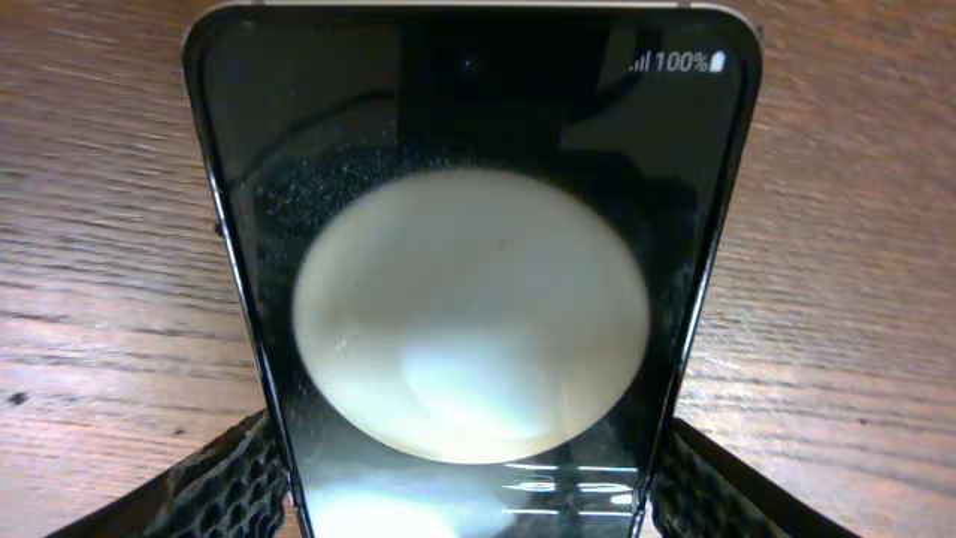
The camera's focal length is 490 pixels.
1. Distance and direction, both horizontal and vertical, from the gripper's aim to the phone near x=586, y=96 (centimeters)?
1.5 to the right / 6.5 up
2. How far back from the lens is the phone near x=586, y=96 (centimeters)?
6.2
